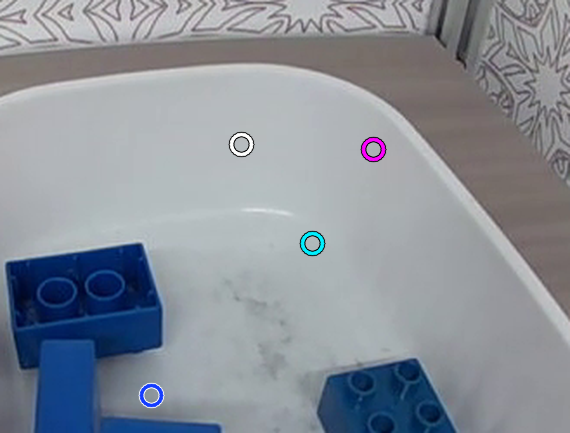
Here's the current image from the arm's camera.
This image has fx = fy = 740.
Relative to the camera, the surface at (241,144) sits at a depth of 27.4 centimeters.
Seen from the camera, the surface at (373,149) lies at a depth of 25.5 centimeters.
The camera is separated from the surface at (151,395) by 22.2 centimeters.
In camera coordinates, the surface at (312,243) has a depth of 28.2 centimeters.
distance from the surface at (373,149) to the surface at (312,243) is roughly 4.8 centimeters
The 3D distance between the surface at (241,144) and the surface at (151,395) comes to 10.1 centimeters.
